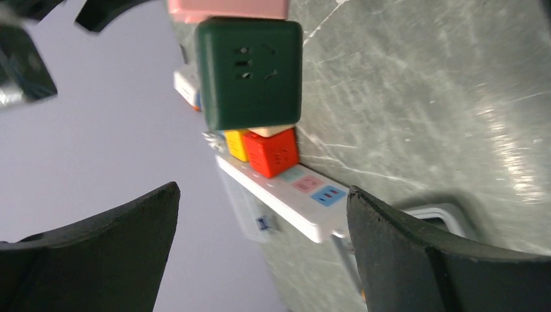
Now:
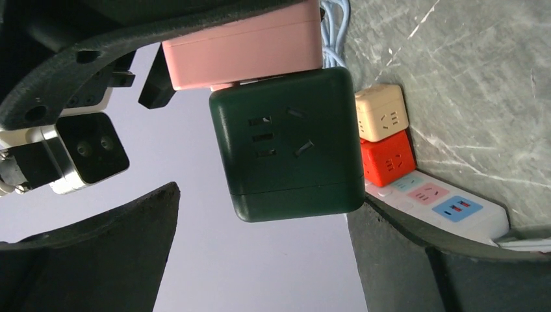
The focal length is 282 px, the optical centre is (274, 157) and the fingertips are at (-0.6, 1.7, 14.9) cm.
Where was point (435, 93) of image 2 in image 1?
[317, 99]
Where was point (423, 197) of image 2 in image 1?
[303, 186]
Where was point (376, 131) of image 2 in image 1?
[268, 128]
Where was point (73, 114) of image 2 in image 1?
out of view
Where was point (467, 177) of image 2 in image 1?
[336, 170]
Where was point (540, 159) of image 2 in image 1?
[383, 157]
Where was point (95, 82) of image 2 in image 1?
out of view
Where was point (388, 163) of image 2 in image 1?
[276, 157]
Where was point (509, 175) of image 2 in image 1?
[364, 168]
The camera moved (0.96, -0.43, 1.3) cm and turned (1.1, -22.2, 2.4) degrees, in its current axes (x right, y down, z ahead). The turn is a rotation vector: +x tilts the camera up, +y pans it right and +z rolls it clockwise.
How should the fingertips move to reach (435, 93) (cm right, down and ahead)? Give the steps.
In image 1: (317, 99)
Lens distortion: small
With the camera's turn undone = (317, 99) rotated by (-1.1, 22.2, -2.4) degrees = (439, 92)
Shift in x = 439 − 435 = 4 px, too small to triangulate
Depth by eye ≈ 30.0 cm
Right of the camera ≈ 17.3 cm
Down from the camera ≈ -6.9 cm
Offset = (right, down, depth) − fingertips = (17.3, -6.9, 30.0) − (-0.6, 1.7, 14.9) = (17.9, -8.6, 15.1) cm
Would the fingertips close on that exact spot? no
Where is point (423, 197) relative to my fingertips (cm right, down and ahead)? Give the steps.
In image 1: (303, 186)
Lens distortion: small
With the camera's turn undone = (303, 186) rotated by (-1.1, 22.2, -2.4) degrees = (426, 192)
Shift in y = 192 − 197 = -5 px, too small to triangulate
Depth by eye ≈ 32.5 cm
Right of the camera ≈ 17.4 cm
Down from the camera ≈ 4.6 cm
Offset = (right, down, depth) − fingertips = (17.4, 4.6, 32.5) − (-0.6, 1.7, 14.9) = (18.0, 2.9, 17.6) cm
Would the fingertips close on that exact spot? no
